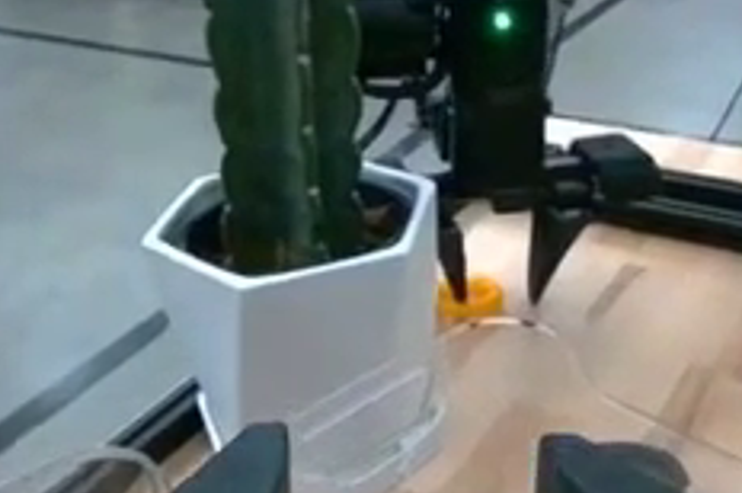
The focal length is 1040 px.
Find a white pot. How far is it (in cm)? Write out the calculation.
Pixel: (311, 337)
Edges: (182, 340), (438, 336)
Apparent span = sqrt((438 - 182)**2 + (340 - 336)**2) = 256 px
Actual span ~ 12.4 cm
Depth = focal length * actual span / apparent span = 1040 * 12.4 / 256 = 50.4 cm
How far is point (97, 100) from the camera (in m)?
3.687
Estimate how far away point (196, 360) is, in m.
0.518
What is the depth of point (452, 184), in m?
0.606
